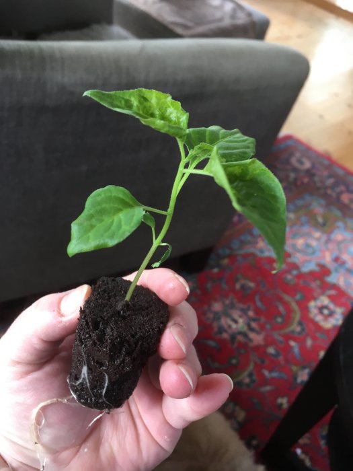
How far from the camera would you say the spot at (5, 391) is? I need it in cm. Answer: 35.5 cm
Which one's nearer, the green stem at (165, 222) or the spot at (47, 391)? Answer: the green stem at (165, 222)
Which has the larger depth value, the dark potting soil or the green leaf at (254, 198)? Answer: the dark potting soil
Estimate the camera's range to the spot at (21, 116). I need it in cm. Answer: 39.9 cm
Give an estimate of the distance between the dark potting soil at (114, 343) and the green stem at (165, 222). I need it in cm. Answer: 6.4 cm
